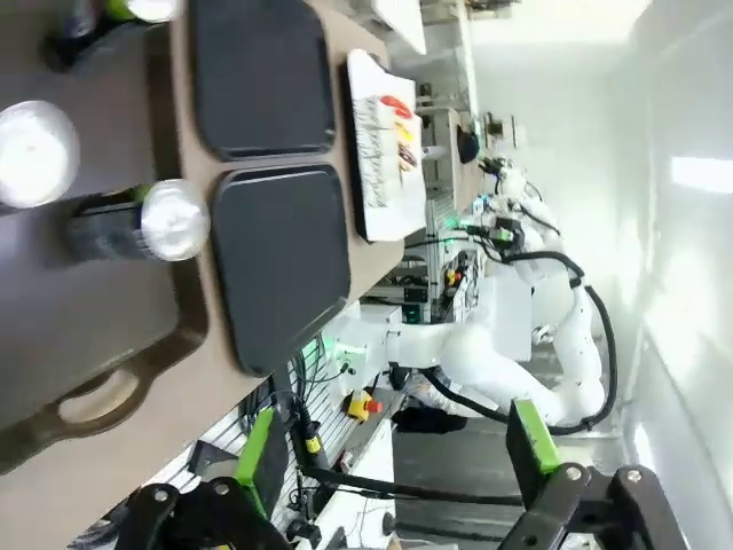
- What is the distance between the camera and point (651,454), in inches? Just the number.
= 119.7
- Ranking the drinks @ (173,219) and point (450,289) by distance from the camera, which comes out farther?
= point (450,289)
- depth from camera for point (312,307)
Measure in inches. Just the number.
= 26.5
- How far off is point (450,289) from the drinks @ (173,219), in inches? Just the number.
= 112.0
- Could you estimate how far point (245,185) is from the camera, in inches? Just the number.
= 19.0
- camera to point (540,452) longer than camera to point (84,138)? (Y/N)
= N.
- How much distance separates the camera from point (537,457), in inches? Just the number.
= 3.8
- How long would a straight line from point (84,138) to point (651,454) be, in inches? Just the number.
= 167.4
